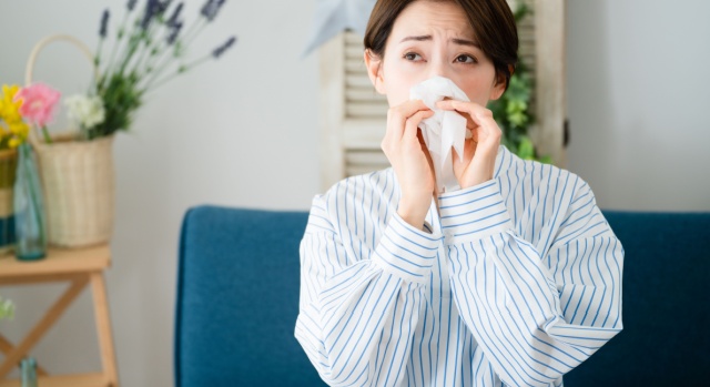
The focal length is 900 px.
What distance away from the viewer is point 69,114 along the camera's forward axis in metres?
2.03

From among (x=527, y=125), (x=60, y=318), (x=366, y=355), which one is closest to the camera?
(x=366, y=355)

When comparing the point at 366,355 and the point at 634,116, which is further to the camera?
the point at 634,116

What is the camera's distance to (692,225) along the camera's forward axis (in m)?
1.79

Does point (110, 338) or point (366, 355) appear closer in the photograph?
point (366, 355)

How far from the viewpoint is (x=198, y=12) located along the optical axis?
2.30 meters

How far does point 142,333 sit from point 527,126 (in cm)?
118

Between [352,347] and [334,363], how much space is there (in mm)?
34

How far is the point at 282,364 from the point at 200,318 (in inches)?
7.7

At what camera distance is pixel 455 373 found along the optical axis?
129 cm

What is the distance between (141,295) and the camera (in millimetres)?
2430

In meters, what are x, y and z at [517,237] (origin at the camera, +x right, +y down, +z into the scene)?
(0.21, 0.06, 1.17)

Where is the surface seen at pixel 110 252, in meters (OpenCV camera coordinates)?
(-0.60, 0.14, 2.19)

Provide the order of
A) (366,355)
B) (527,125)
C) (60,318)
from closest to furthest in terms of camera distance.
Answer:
(366,355) < (527,125) < (60,318)

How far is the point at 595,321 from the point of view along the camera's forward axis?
122 centimetres

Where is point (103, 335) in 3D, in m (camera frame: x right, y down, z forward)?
(-0.58, 0.33, 2.08)

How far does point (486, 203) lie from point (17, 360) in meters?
1.48

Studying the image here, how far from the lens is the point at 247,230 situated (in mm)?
1881

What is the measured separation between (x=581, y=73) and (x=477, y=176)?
1081 mm

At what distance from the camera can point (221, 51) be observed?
2117mm

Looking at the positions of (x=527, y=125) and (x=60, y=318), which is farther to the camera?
(x=60, y=318)

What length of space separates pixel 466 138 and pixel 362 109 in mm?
937

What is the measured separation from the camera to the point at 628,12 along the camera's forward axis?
6.97ft
